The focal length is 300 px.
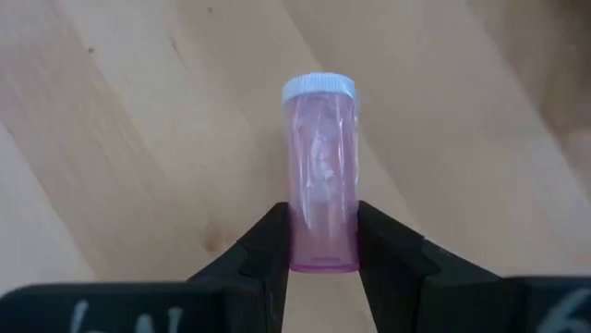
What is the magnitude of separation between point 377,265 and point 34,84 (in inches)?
6.60

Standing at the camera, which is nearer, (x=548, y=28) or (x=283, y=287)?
(x=283, y=287)

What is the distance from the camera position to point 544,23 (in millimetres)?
169

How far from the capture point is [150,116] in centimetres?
14.3

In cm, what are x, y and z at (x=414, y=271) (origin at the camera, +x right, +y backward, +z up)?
(2.5, -6.2, -2.2)

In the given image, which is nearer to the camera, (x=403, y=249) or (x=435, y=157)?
(x=403, y=249)

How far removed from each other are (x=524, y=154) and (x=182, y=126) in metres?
0.18

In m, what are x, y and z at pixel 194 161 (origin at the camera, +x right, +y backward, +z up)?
(-0.048, -0.143, 0.002)

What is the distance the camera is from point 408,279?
0.211 ft

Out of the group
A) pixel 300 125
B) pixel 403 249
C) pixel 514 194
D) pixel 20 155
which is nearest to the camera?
pixel 403 249

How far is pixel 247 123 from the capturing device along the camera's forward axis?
147 mm

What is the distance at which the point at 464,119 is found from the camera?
15.9 cm

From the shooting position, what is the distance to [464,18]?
16.4 cm

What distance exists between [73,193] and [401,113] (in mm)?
163

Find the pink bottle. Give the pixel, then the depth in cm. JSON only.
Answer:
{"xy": [321, 176], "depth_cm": 9.3}

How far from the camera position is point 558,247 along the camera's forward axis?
159 mm

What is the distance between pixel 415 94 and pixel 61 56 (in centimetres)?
17.5

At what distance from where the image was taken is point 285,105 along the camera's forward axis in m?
0.10
